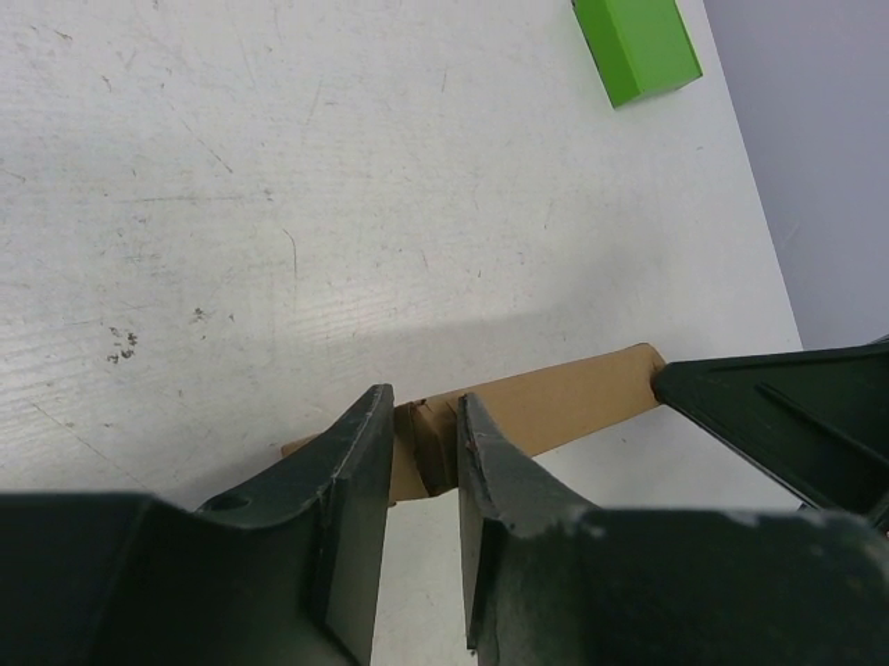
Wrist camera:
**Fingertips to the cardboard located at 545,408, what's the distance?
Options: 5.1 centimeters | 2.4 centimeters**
5.1 centimeters

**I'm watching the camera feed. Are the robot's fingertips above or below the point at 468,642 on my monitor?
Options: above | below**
above

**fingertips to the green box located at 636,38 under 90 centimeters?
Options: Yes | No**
Yes

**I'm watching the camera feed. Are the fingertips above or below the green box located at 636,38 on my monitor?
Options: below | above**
below

